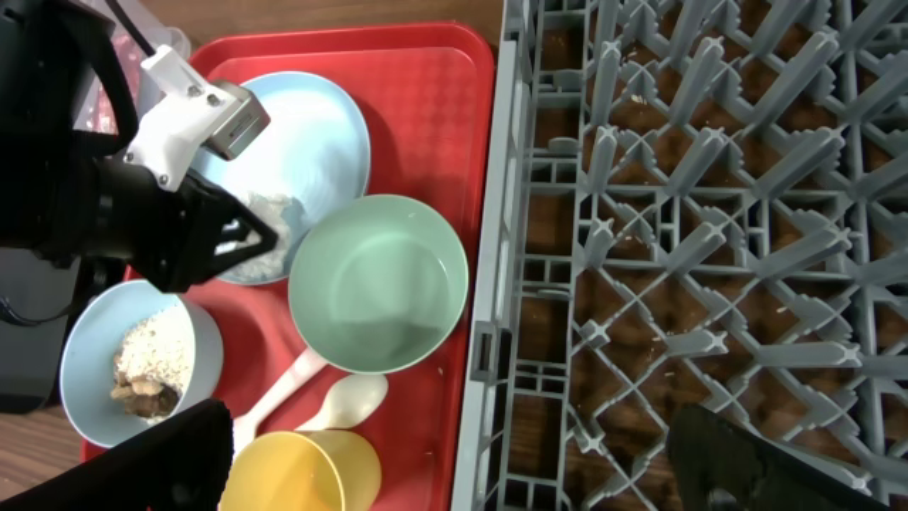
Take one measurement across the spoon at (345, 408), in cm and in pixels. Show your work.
True size ~ 3.2 cm
Endpoints: (328, 391), (359, 422)
Size in pixels = sqrt((359 - 328)**2 + (422 - 391)**2) = 44 px
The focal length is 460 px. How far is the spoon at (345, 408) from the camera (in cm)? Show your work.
Depth = focal length * true size / size in pixels = 460 * 3.2 / 44 = 33.5 cm
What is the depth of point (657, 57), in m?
0.341
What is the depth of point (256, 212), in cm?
36.1
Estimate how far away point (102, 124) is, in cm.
43.1
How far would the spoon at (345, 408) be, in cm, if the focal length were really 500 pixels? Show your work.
Depth = focal length * true size / size in pixels = 500 * 3.2 / 44 = 36.4 cm
